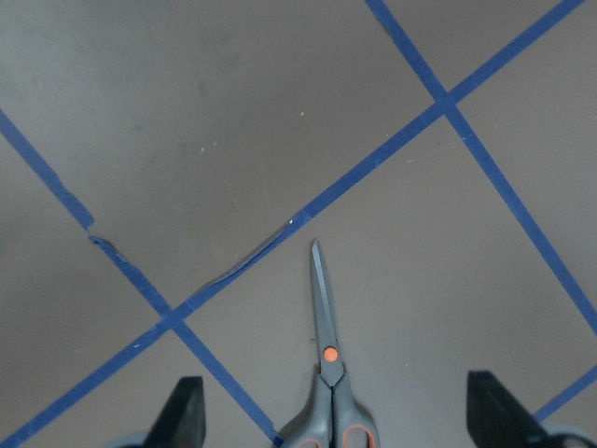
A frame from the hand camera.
### How far is point (320, 183) from point (129, 250)?
A) 555mm B) 349mm C) 137mm D) 219mm
C

### the depth at point (206, 211)?
A) 160mm B) 293mm
B

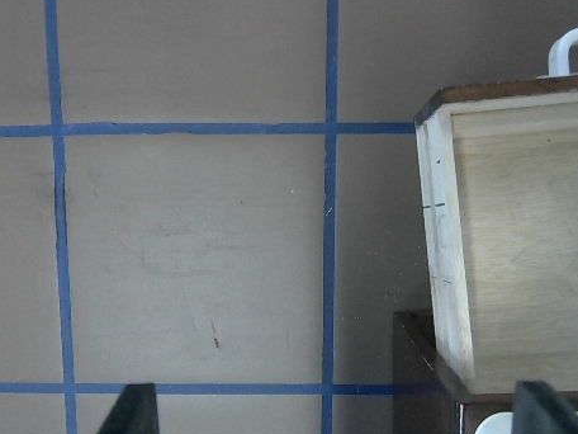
### How far is point (332, 118) from point (94, 51)?
A) 214mm B) 310mm
A

### the depth at point (344, 199)?
A) 1193mm B) 792mm C) 349mm D) 526mm
D

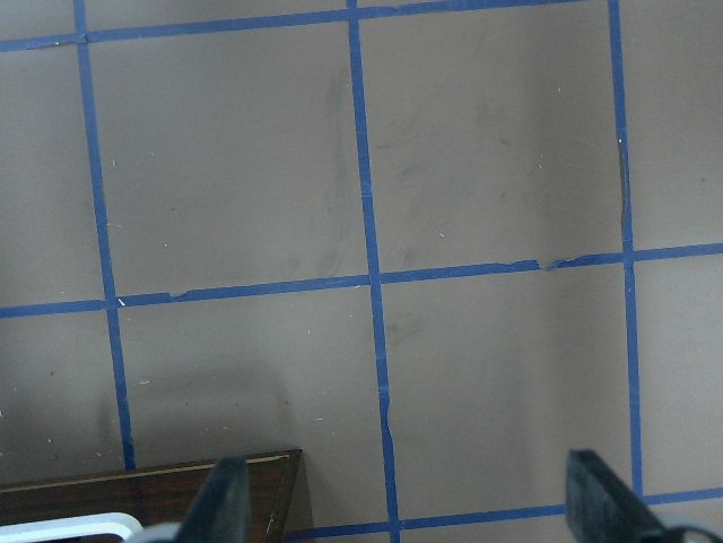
### How far is point (251, 475) from point (398, 269)?
A) 152mm B) 224mm C) 329mm
B

### the depth at point (353, 163)?
A) 299mm B) 187mm C) 479mm
C

